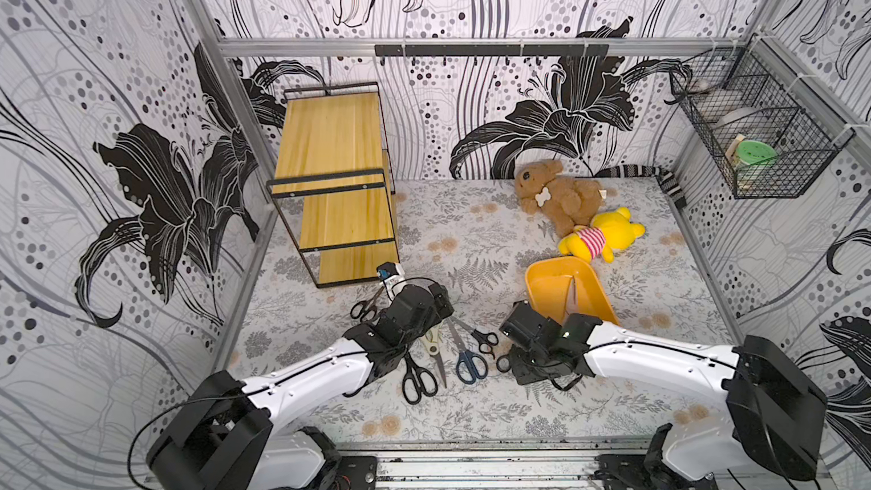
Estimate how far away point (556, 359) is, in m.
0.60
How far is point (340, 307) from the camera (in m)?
0.98
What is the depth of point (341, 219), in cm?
92.5
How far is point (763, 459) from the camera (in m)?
0.46
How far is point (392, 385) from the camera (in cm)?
86.8
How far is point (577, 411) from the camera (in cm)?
82.7
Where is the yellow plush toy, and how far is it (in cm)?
(606, 234), 102.5 cm
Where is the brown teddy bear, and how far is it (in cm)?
(568, 204), 103.4 cm
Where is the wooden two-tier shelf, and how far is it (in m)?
(337, 202), 0.957 m
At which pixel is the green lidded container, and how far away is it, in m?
(750, 157), 0.798 m
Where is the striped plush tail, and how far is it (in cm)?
(618, 170), 123.8 cm
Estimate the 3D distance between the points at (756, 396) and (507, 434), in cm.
49.1
